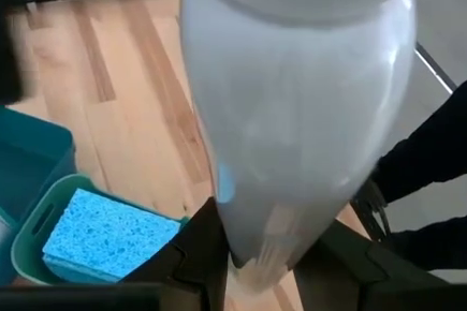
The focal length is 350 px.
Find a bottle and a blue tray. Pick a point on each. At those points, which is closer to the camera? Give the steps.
Bottle: pixel (297, 27), depth ~ 5.3 cm
Blue tray: pixel (9, 148), depth ~ 40.1 cm
Depths: 5.3 < 40.1
Closer to the camera: bottle
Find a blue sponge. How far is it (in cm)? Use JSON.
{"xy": [110, 234], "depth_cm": 30.7}
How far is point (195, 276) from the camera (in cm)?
6.1
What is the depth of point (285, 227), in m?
0.067
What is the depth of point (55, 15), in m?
0.527
